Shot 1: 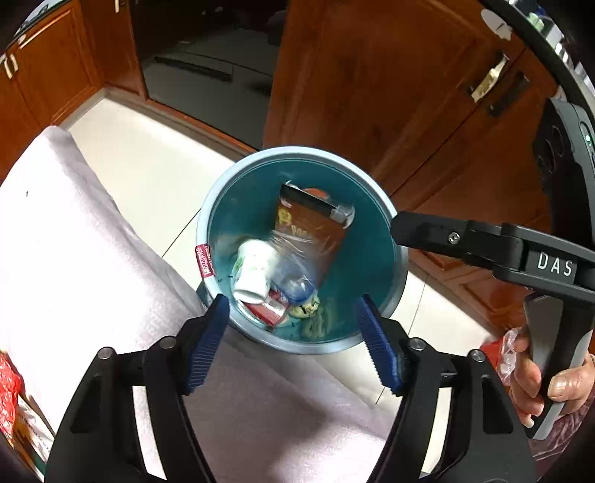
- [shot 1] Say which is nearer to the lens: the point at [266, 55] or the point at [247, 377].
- The point at [247, 377]
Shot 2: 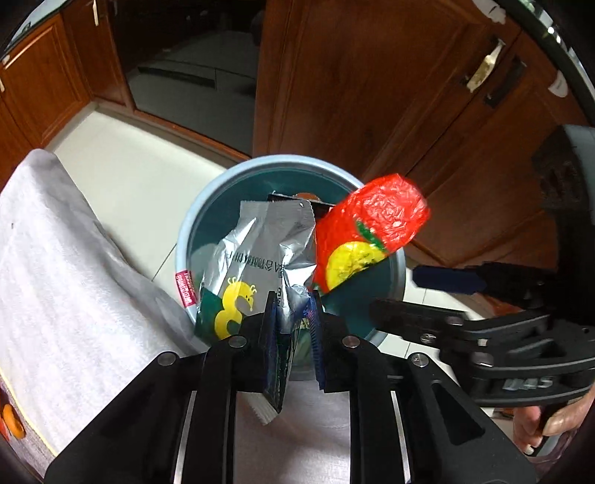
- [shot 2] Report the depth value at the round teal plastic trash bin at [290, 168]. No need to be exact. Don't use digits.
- Twenty-five centimetres
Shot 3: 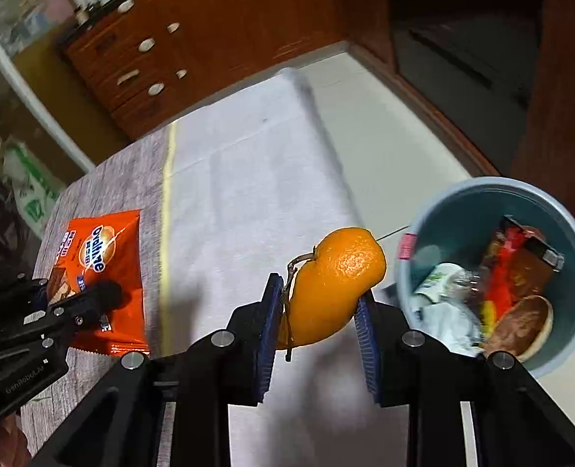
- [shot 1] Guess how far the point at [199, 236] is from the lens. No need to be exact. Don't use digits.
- Twenty centimetres
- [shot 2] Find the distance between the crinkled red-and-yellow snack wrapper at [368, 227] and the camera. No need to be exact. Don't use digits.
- Twenty-four centimetres
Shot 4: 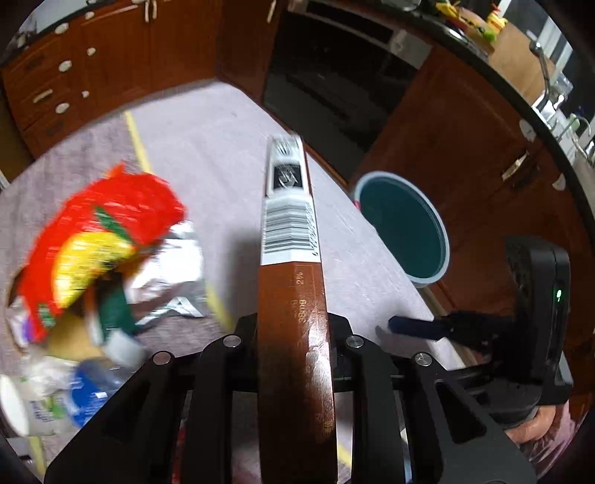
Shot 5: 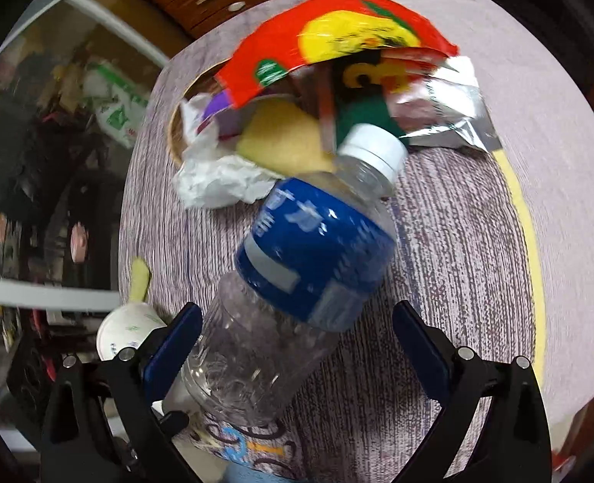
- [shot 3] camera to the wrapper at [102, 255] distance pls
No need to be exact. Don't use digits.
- Sixteen centimetres
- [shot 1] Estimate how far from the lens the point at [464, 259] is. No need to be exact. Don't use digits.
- Nine centimetres
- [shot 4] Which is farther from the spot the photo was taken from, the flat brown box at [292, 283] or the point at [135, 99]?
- The point at [135, 99]
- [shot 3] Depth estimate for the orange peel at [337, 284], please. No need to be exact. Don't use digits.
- Ten centimetres
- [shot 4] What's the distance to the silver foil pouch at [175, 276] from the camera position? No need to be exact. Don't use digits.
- Eighteen centimetres
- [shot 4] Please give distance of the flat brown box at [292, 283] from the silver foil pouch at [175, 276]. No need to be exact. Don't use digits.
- Fourteen centimetres
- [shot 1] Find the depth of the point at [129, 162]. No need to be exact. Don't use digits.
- Sixty-eight centimetres
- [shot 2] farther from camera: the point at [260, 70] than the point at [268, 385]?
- Yes
